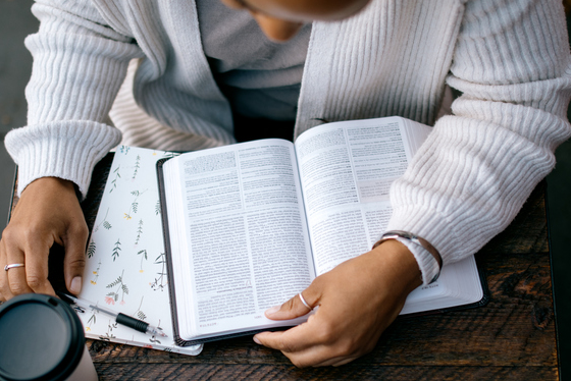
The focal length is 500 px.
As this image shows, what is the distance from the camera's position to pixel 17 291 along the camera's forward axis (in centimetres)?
73

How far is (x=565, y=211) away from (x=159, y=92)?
136 centimetres

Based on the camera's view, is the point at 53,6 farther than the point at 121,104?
No

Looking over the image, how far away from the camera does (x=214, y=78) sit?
1.03 meters

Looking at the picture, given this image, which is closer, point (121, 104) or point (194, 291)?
point (194, 291)

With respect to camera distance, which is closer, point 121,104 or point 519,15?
point 519,15

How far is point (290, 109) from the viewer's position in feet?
3.70

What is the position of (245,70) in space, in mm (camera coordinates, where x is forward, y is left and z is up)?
(1042, 83, 248)

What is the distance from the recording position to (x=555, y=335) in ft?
2.28

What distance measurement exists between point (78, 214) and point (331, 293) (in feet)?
1.35

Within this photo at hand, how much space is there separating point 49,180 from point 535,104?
0.75m

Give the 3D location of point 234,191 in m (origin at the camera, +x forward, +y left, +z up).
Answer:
(0.78, 0.08, 0.00)

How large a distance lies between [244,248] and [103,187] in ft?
0.91

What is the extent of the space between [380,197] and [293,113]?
43cm

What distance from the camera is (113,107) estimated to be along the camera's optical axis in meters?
1.15

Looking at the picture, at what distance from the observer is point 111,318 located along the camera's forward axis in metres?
0.72

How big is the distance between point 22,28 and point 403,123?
5.65ft

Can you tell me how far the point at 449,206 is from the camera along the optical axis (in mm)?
701

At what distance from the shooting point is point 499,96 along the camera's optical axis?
73 cm

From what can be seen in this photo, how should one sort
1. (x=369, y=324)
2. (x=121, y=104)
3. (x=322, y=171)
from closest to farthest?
(x=369, y=324), (x=322, y=171), (x=121, y=104)

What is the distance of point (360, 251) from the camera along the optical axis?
73cm

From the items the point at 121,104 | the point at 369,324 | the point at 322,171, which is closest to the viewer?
the point at 369,324

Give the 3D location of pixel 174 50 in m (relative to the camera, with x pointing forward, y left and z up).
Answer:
(0.93, 0.20, 0.26)
